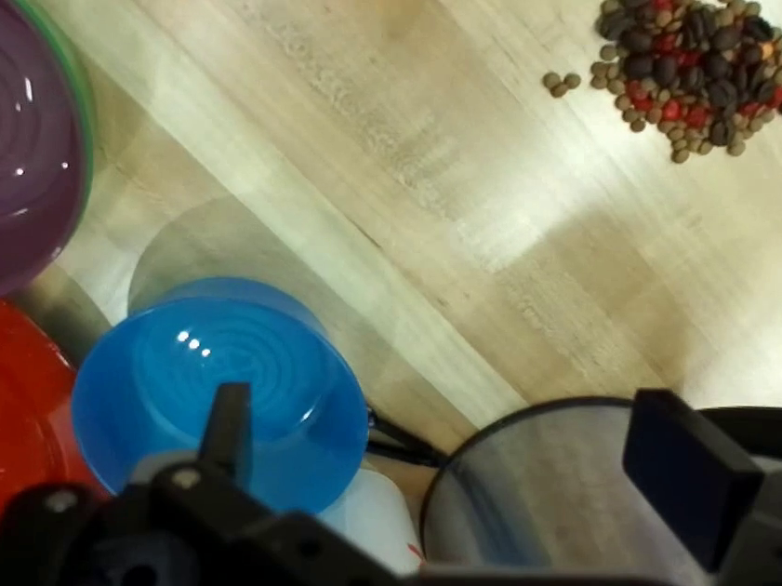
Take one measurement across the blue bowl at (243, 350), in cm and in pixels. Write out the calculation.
Physical size: about 11.6 cm
Edges: (78, 373), (367, 407)
Size in pixels = sqrt((367 - 78)^2 + (407 - 373)^2) = 291 px
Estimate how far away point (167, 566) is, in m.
0.112
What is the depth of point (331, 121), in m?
0.264
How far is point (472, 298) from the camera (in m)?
0.300
